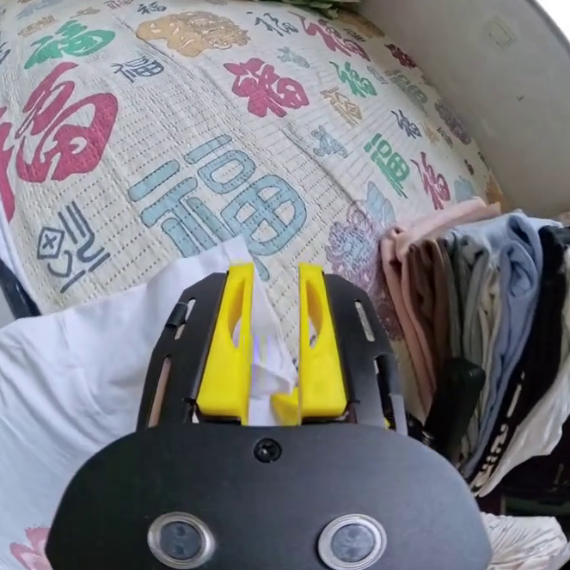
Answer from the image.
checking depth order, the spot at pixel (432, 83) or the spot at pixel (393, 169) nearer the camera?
The spot at pixel (393, 169), it seems.
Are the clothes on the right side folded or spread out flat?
Folded
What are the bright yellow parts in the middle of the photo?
The gripper's jaws
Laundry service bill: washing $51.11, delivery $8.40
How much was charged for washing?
$51.11
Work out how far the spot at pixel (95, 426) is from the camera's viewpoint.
229mm.
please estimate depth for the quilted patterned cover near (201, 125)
The quilted patterned cover near (201, 125) sits about 356mm away.
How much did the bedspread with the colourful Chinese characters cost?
Can't tell from the photo
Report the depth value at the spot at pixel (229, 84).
Estimated at 400mm.
